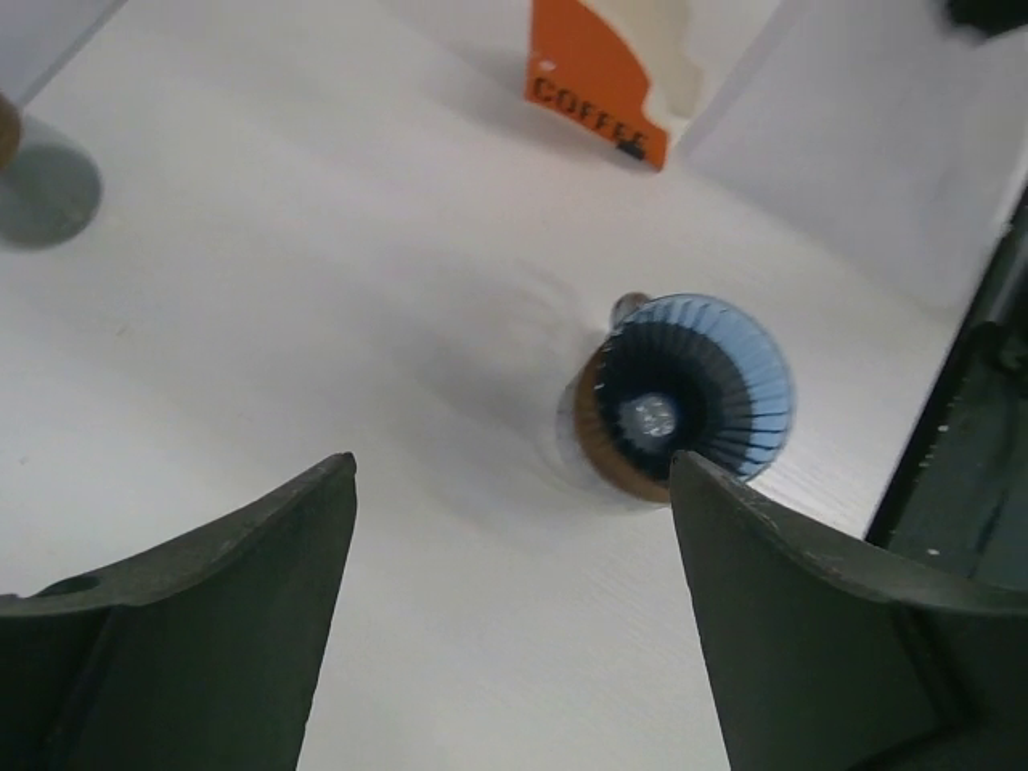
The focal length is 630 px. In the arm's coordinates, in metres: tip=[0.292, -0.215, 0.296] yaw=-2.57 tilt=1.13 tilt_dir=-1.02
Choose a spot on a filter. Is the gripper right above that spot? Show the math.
Filter: at (686, 373)
Going straight down, the gripper lands at: (501, 521)
Gap right in the picture ≈ 0.097 m
Gap up in the picture ≈ 0.072 m
Picture right, in the arm's axes = (cos(yaw), sin(yaw)) = (cos(-2.57), sin(-2.57)) = (-0.841, -0.541)
Picture up, in the arm's axes = (-sin(yaw), cos(yaw)) = (0.541, -0.841)
Move = gap right × picture right + gap up × picture up = 0.097 × (-0.841, -0.541) + 0.072 × (0.541, -0.841) = (-0.043, -0.113) m
Target = tip + move = (0.292, -0.215) + (-0.043, -0.113) = (0.249, -0.328) m
Length of the move = √((-0.043)² + (-0.113)²) = 0.121 m
Lined up (within 0.02 m)? 0.121 ≥ 0.02, so no
